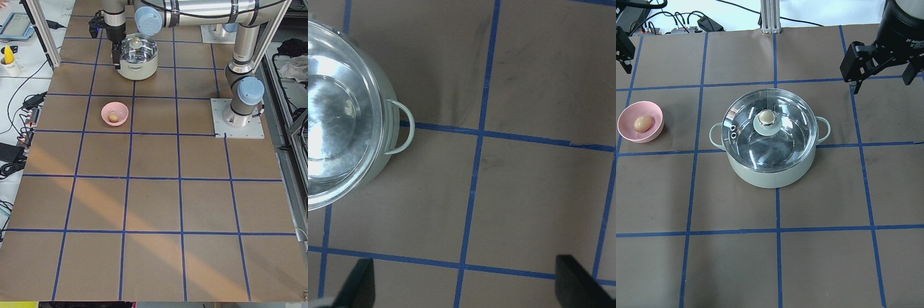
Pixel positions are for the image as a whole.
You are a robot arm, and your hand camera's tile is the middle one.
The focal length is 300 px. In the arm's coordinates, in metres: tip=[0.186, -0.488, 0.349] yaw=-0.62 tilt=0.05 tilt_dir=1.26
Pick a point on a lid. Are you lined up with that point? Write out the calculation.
Lid: pixel (329, 153)
Spot straight below the gripper: (451, 178)
Error right in the picture ~ -0.177 m
Error up in the picture ~ 0.049 m
Picture right, in the arm's axes = (cos(yaw), sin(yaw)) = (cos(-0.62), sin(-0.62)) = (0.814, -0.581)
Picture up, in the arm's axes = (-sin(yaw), cos(yaw)) = (0.581, 0.814)
Move = error right * picture right + error up * picture up = -0.177 * (0.814, -0.581) + 0.049 * (0.581, 0.814) = (-0.116, 0.143) m
Goal = tip + move = (0.186, -0.488) + (-0.116, 0.143) = (0.070, -0.345) m
Distance to move = sqrt((-0.116)**2 + 0.143**2) = 0.184 m
Lined up (within 0.02 m)? 0.184 >= 0.02, so no
